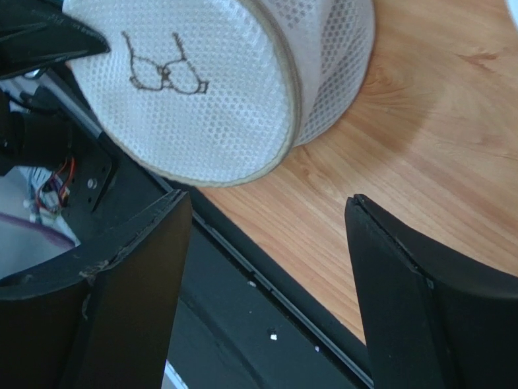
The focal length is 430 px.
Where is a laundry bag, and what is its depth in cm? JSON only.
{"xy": [233, 21], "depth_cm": 20.2}
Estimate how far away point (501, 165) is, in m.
0.259
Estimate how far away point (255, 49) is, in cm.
20.8
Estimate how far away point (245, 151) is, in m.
0.260
